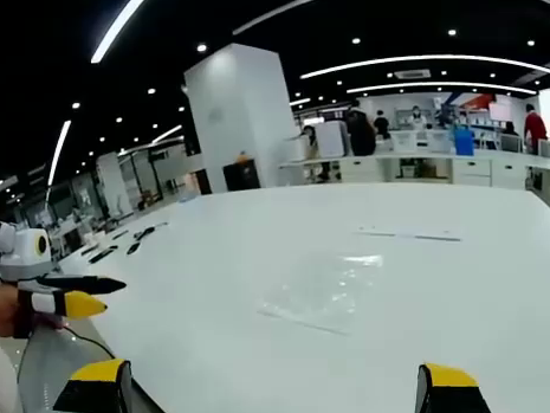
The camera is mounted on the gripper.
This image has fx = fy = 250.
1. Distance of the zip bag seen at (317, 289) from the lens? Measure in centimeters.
42.2 centimeters
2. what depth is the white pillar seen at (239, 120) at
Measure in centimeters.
311.7 centimeters
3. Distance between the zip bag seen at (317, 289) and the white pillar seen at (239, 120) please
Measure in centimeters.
303.2 centimeters
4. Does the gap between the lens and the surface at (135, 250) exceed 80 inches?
No
